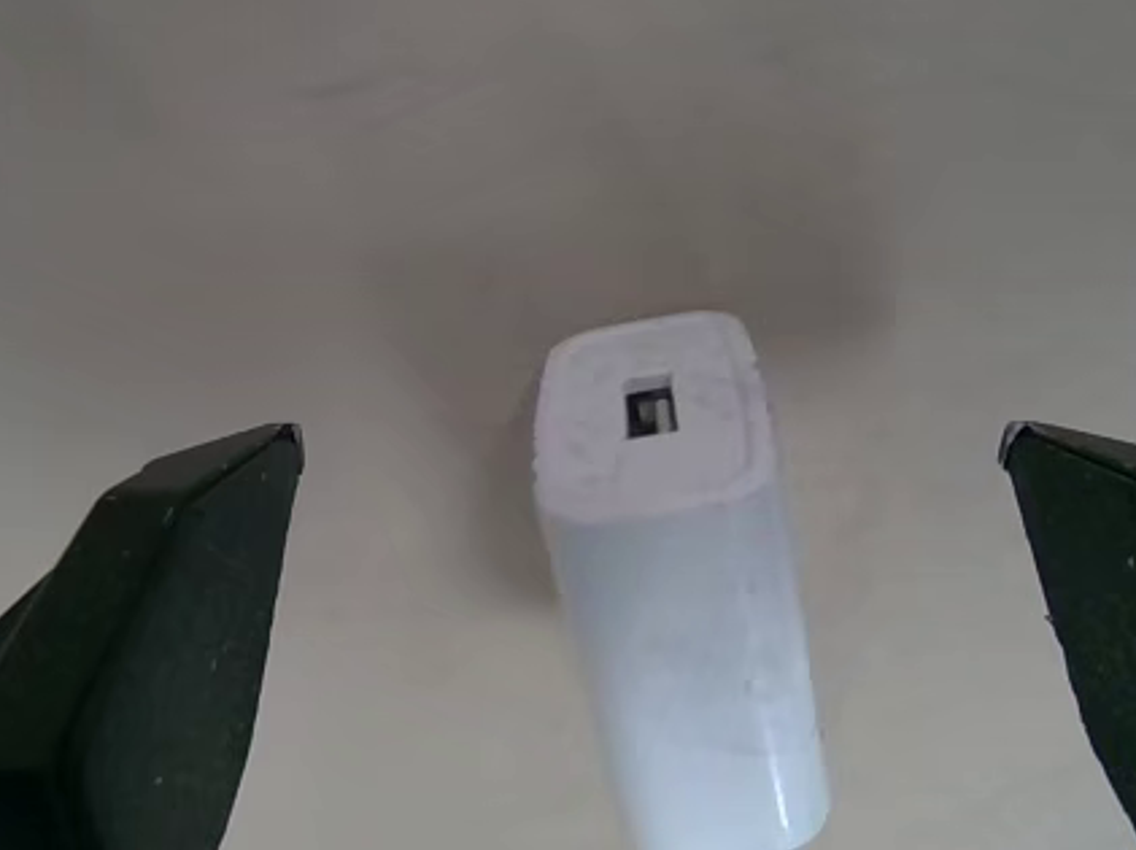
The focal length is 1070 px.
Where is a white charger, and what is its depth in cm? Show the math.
Pixel: (654, 457)
Edges: (568, 610), (794, 573)
Apparent span = sqrt((794 - 568)^2 + (610 - 573)^2) = 229 px
Physical span: about 2.1 cm
Depth = focal length * physical span / apparent span = 1070 * 2.1 / 229 = 9.8 cm
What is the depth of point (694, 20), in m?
0.102
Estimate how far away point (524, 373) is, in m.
0.121
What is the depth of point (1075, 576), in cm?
9.3
